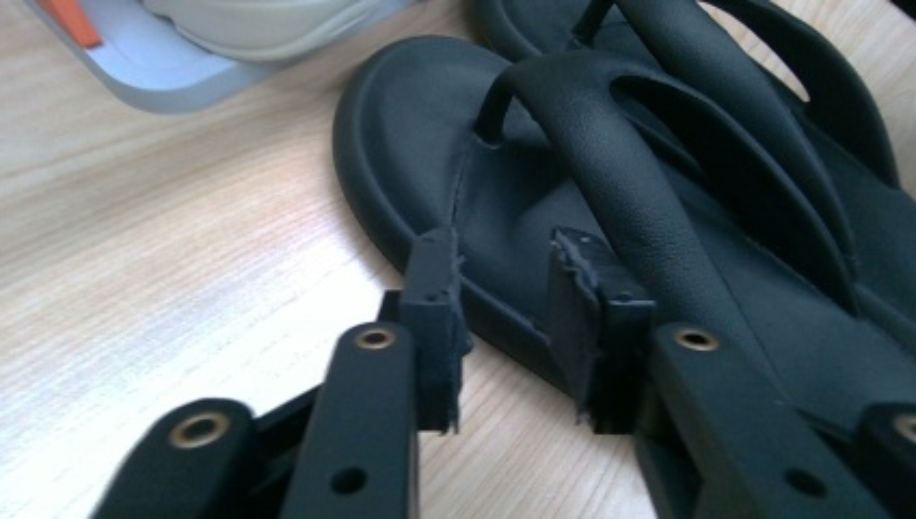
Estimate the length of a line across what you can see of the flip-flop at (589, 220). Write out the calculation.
True span ≈ 20.5 cm
Endpoints: (340, 175), (848, 268)
Apparent span = √((848 − 340)² + (268 − 175)²) = 516 px
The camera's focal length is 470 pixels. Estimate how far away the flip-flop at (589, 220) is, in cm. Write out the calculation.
Distance from the camera = focal length × true span ÷ apparent span = 470 × 20.5 ÷ 516 = 18.7 cm
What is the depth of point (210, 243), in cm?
15.9
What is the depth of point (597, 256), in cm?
9.3
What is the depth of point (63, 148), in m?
0.159
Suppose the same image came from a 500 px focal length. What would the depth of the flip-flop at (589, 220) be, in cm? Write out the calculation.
Distance from the camera = focal length × true span ÷ apparent span = 500 × 20.5 ÷ 516 = 19.9 cm
